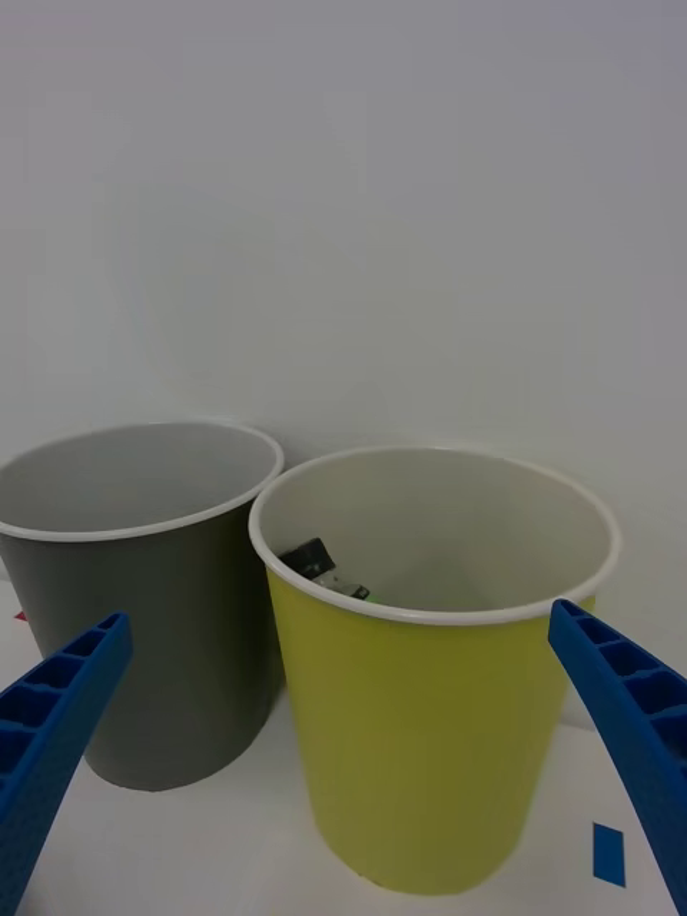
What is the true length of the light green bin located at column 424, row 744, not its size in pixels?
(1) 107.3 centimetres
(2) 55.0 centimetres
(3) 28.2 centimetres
3
